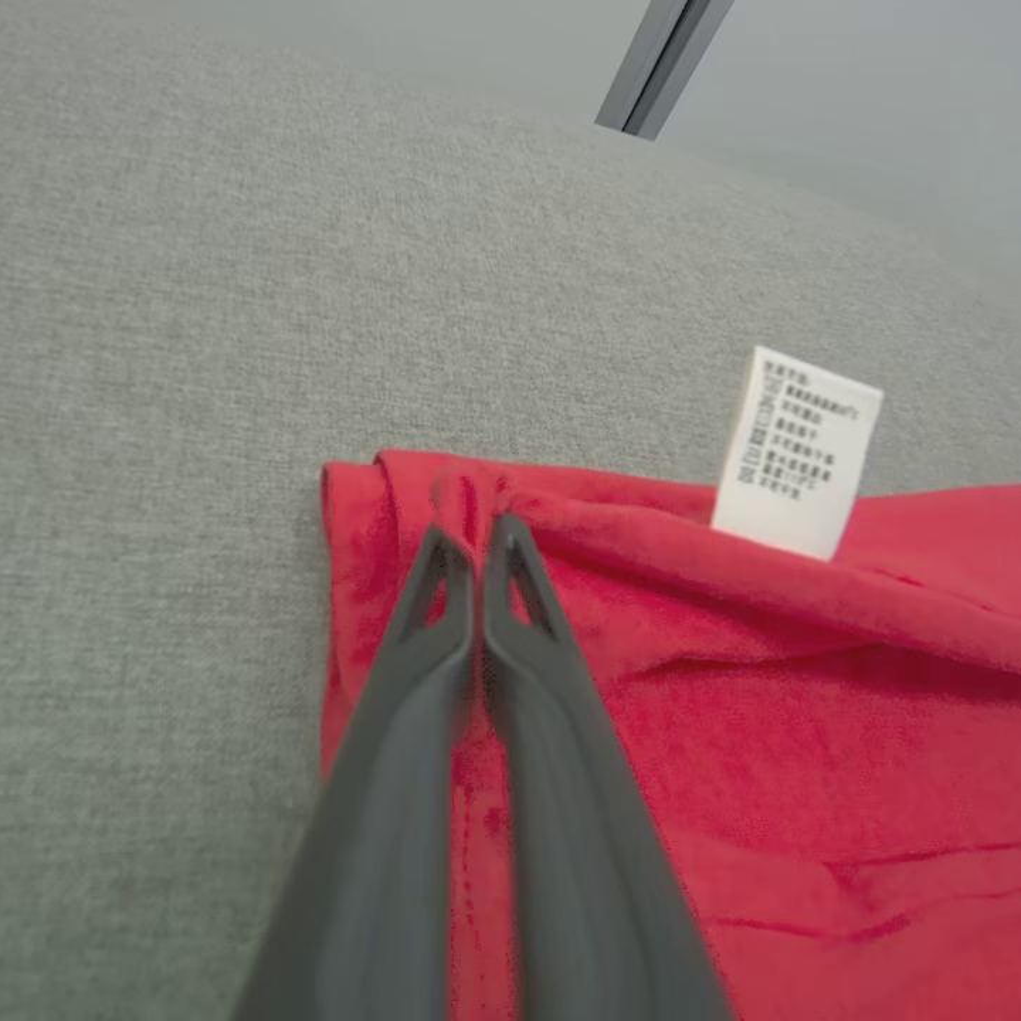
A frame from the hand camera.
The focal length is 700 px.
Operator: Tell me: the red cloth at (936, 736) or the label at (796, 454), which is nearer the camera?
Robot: the label
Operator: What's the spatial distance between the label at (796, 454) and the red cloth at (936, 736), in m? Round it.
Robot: 0.09 m
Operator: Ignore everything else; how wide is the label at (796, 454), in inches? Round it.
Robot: 1 in
